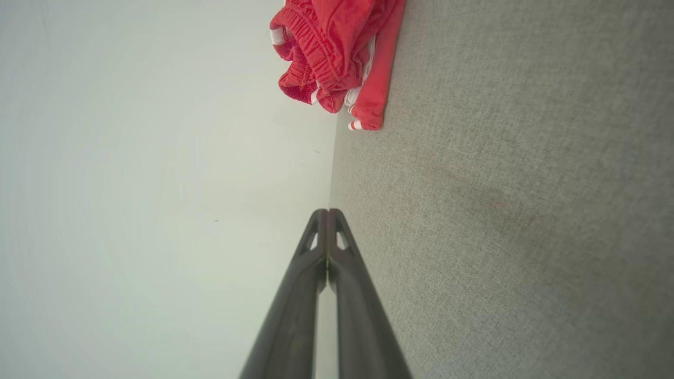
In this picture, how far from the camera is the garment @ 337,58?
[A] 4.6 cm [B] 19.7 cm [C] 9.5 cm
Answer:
[B]
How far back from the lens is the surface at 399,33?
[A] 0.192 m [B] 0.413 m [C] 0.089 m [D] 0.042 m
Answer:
[A]
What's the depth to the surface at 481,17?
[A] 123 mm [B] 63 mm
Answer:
[A]
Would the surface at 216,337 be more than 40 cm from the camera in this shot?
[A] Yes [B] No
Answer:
[A]
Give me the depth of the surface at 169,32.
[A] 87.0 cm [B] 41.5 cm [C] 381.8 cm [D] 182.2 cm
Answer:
[B]
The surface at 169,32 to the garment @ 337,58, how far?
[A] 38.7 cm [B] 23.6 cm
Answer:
[A]
